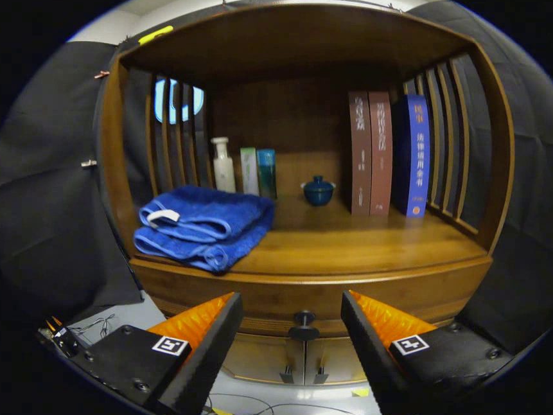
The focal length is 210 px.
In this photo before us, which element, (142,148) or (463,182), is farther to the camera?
(142,148)

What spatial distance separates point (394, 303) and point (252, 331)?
196mm

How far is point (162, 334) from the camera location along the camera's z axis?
0.074 m

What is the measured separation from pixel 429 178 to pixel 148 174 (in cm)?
119.0

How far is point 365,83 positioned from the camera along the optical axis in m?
0.420

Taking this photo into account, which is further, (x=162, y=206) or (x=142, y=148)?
(x=142, y=148)

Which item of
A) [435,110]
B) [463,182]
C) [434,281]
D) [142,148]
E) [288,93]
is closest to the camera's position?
[434,281]

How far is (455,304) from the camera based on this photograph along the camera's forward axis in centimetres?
18.6

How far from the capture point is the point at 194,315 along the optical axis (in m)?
0.103

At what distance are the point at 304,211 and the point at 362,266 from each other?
218 millimetres

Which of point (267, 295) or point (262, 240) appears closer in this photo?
point (267, 295)

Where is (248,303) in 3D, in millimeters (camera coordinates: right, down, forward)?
(-36, 134, 231)

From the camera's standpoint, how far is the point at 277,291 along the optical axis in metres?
0.217

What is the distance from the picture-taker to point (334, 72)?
0.392 m

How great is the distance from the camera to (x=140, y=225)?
0.912ft

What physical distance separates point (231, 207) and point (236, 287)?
0.128 m

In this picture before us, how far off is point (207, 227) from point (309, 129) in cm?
39.1

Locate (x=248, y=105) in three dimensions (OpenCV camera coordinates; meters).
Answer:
(-0.080, -0.316, 0.502)

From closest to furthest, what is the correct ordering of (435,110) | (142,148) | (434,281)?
(434,281) < (435,110) < (142,148)

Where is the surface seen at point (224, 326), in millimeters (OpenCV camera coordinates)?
(-31, 75, 97)

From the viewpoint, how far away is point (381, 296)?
0.642 ft

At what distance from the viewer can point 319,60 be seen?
0.324m

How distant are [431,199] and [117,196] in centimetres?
56.2
